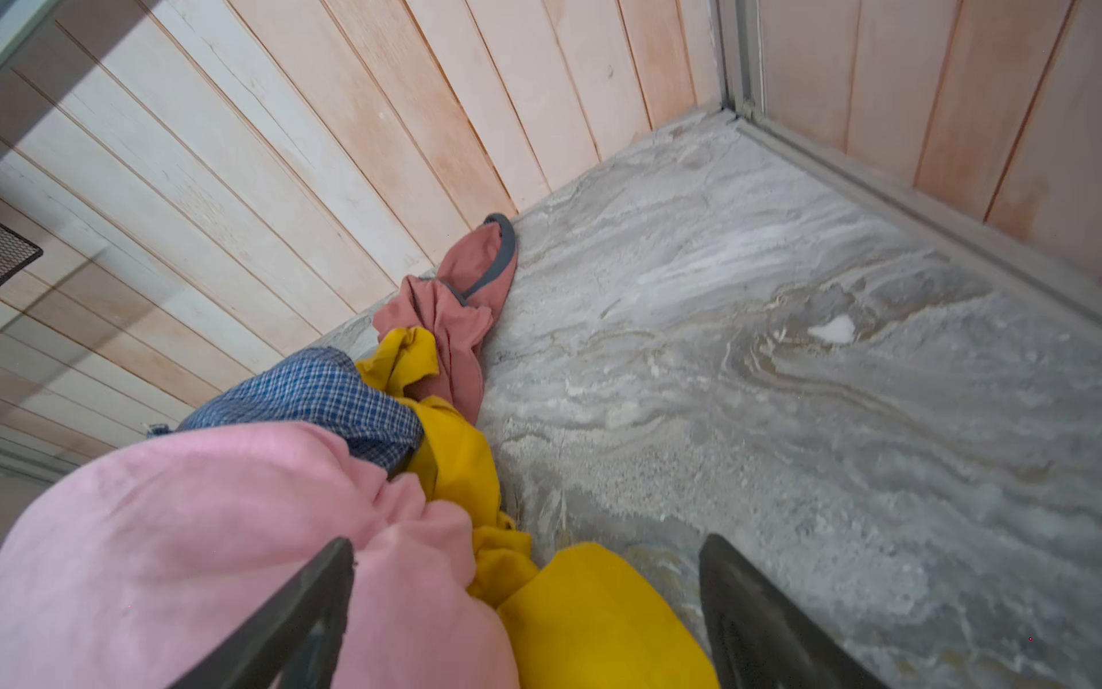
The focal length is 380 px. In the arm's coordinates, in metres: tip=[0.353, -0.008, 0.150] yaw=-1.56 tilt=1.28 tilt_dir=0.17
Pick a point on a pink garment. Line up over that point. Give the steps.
Pink garment: at (151, 551)
Going straight down, the gripper lands at: (649, 635)
Offset right in the picture ≈ -0.132 m
Offset up in the picture ≈ 0.014 m
Picture right, in the arm's axes = (cos(yaw), sin(yaw)) = (cos(-1.56), sin(-1.56)) = (0.011, -1.000)
Picture up, in the arm's axes = (-sin(yaw), cos(yaw)) = (1.000, 0.011)
Move = offset right * picture right + offset up * picture up = -0.132 * (0.011, -1.000) + 0.014 * (1.000, 0.011) = (0.013, 0.132) m
New position = tip + move = (0.353, -0.008) + (0.013, 0.132) = (0.366, 0.124) m
Distance to move = sqrt(0.013^2 + 0.132^2) = 0.133 m
Already lined up (within 0.02 m)? 0.133 >= 0.02, so no
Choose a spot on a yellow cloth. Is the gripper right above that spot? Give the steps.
Yellow cloth: at (594, 630)
Going straight down, the gripper lands at: (649, 635)
Offset right in the picture ≈ -0.023 m
Offset up in the picture ≈ 0.003 m
Picture right, in the arm's axes = (cos(yaw), sin(yaw)) = (cos(-1.56), sin(-1.56)) = (0.011, -1.000)
Picture up, in the arm's axes = (-sin(yaw), cos(yaw)) = (1.000, 0.011)
Move = offset right * picture right + offset up * picture up = -0.023 * (0.011, -1.000) + 0.003 * (1.000, 0.011) = (0.003, 0.023) m
New position = tip + move = (0.353, -0.008) + (0.003, 0.023) = (0.356, 0.015) m
Distance to move = sqrt(0.003^2 + 0.023^2) = 0.023 m
Lined up (within 0.02 m)? 0.023 >= 0.02, so no
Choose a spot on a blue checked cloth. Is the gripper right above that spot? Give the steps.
Blue checked cloth: at (311, 388)
Going straight down, the gripper lands at: (649, 635)
Offset right in the picture ≈ -0.146 m
Offset up in the picture ≈ 0.110 m
Picture right, in the arm's axes = (cos(yaw), sin(yaw)) = (cos(-1.56), sin(-1.56)) = (0.011, -1.000)
Picture up, in the arm's axes = (-sin(yaw), cos(yaw)) = (1.000, 0.011)
Move = offset right * picture right + offset up * picture up = -0.146 * (0.011, -1.000) + 0.110 * (1.000, 0.011) = (0.108, 0.147) m
New position = tip + move = (0.353, -0.008) + (0.108, 0.147) = (0.461, 0.139) m
Distance to move = sqrt(0.108^2 + 0.147^2) = 0.182 m
Lined up (within 0.02 m)? 0.182 >= 0.02, so no
